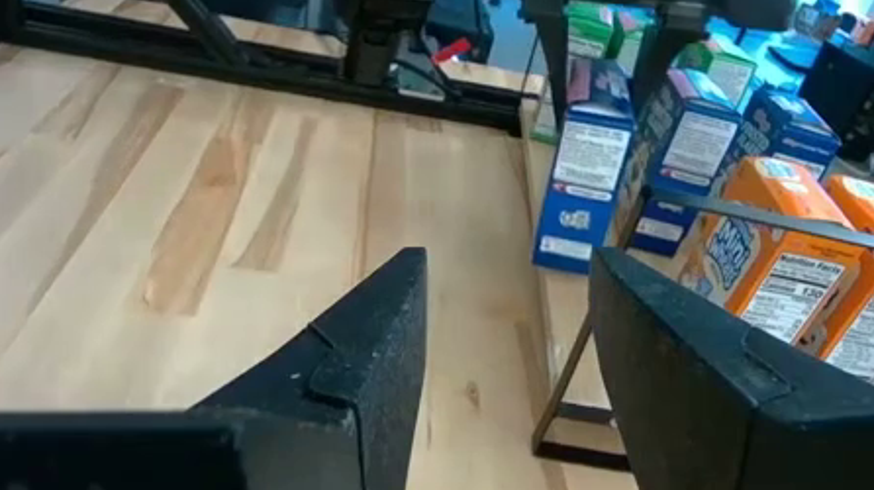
### Could you work out the distance between the orange box @ x=769, y=273 and the blue box @ x=598, y=126?
Best guess: 11.7 cm.

### Along whichever side is longest, how long is the blue box @ x=598, y=126?
Roughly 13.5 cm.

### Determine whether the blue box @ x=598, y=126 is wider than 2.7 cm. Reply YES or NO.
YES

